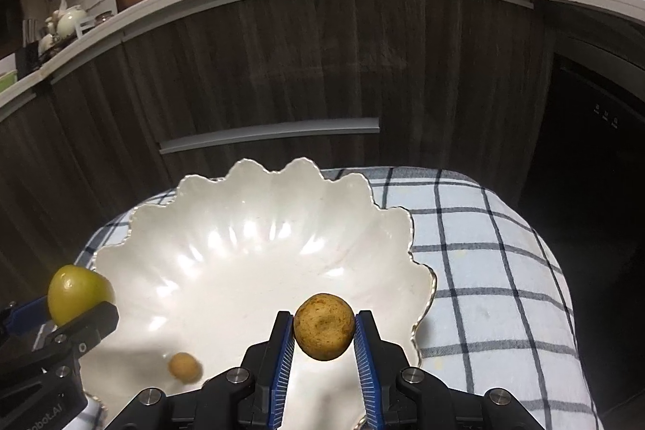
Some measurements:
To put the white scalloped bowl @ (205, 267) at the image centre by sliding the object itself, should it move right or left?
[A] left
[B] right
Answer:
B
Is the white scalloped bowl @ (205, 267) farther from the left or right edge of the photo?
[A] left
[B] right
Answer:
B
